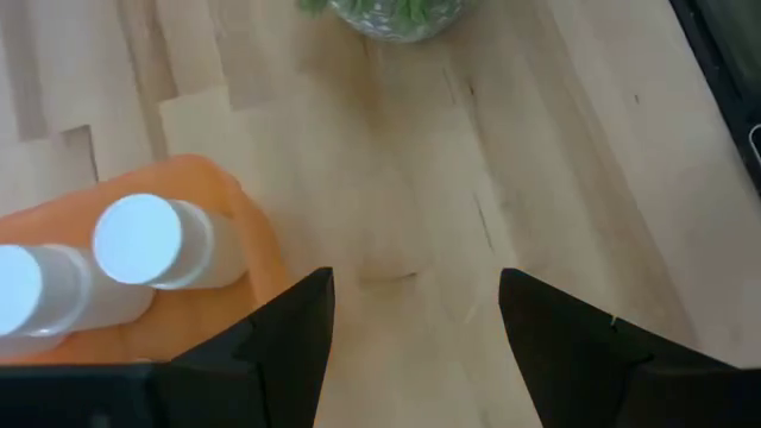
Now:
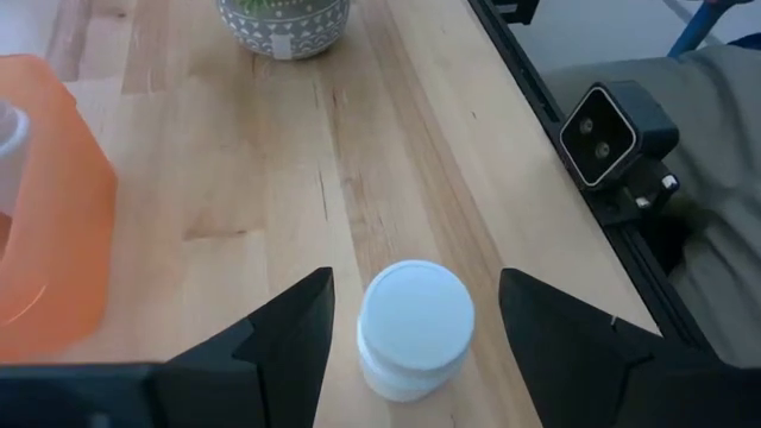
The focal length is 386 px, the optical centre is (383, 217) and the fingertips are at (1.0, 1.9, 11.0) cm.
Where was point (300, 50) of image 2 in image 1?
[422, 31]
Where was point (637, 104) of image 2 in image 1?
out of view
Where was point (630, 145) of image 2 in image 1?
out of view
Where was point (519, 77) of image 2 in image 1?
[689, 28]
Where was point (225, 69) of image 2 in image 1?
[335, 60]
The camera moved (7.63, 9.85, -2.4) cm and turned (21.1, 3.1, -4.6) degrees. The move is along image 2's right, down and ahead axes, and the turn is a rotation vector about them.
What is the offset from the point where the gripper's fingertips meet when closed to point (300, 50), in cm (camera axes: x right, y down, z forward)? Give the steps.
Same point in image 1: (422, 31)
Lens distortion: small
With the camera's turn undone = (422, 31) rotated by (-21.1, -3.1, 4.6) degrees = (406, 189)
Parallax in y = 189 − 50 = 139 px
Pixels from centre = 189 − 217 = -28 px
Depth = (focal length × move down − pixels from centre × move ahead) ÷ parallax = (386 × 9.85 − (-28) × (-2.4)) ÷ 139 = (3802.1 − 67.2) ÷ 139 = 3734.9 ÷ 139 = 26.9 cm
Right of the camera = (x − centre x) × depth ÷ focal length = (300 − 383) × 26.9 ÷ 386 = -5.8 cm
Down from the camera = (y − centre y) × depth ÷ focal length = (50 − 217) × 26.9 ÷ 386 = -11.6 cm
Offset = (right, down, depth) − fingertips = (-5.8, -11.6, 26.9) − (1.0, 1.9, 11.0) = (-6.8, -13.5, 15.9) cm
Would closing now pinch that exact spot? no
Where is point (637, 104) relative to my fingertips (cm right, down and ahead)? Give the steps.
Same point in image 1: out of view, so can't triangulate
Depth ≈ 19.7 cm
Right of the camera ≈ 13.1 cm
Down from the camera ≈ -5.9 cm
Offset = (right, down, depth) − fingertips = (13.1, -5.9, 19.7) − (1.0, 1.9, 11.0) = (12.1, -7.8, 8.7) cm
Would closing now pinch that exact spot? no
